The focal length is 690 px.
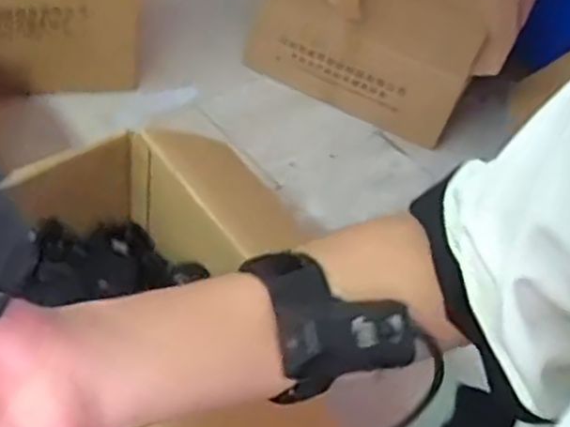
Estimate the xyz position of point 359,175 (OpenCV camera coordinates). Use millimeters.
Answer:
(161, -89, 1562)

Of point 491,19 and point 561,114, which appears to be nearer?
point 561,114

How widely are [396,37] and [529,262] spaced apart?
113.6 cm

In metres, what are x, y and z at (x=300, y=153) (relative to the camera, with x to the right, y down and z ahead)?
(0.030, -0.133, 1.497)

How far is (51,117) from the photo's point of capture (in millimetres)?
1442

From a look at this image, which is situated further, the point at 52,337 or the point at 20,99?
the point at 20,99

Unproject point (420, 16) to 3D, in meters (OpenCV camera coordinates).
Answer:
(0.265, -0.395, 1.381)

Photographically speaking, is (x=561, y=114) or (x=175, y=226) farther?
(x=175, y=226)

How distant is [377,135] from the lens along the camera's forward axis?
1.63 metres

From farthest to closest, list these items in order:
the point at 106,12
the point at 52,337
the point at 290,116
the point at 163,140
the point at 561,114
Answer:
the point at 290,116, the point at 106,12, the point at 163,140, the point at 561,114, the point at 52,337

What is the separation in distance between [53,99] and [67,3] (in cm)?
22.6

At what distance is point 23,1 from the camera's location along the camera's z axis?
1287 mm

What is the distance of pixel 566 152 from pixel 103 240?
2.370ft

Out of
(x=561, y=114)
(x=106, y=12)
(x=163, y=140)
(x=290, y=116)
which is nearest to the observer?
(x=561, y=114)

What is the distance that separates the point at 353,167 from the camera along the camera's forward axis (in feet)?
5.05

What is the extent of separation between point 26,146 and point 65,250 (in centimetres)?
63.3

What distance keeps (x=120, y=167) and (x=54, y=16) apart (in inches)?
20.70

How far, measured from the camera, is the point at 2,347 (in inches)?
10.46

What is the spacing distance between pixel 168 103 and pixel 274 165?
276 mm

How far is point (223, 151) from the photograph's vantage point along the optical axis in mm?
1028

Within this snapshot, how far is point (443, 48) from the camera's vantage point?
1.42m

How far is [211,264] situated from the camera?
35.55 inches

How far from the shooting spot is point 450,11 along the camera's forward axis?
55.46 inches
